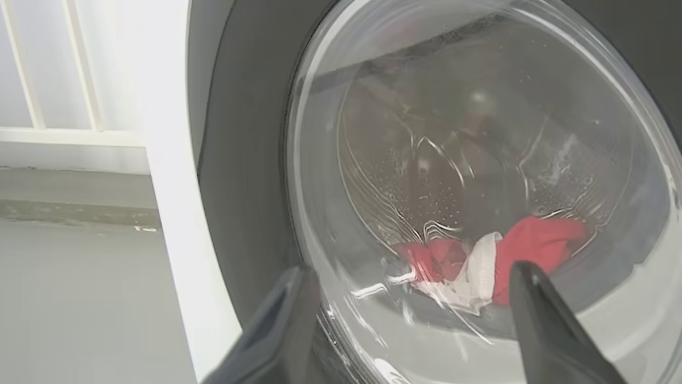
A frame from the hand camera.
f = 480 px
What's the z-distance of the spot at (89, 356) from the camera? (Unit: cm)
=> 97.6
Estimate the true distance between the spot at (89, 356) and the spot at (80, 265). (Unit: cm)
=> 43.4
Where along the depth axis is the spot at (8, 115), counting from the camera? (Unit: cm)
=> 161.3
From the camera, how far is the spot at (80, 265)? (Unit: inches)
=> 53.1
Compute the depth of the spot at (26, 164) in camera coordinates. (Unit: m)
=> 1.756
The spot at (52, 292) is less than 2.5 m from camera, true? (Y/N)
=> Y
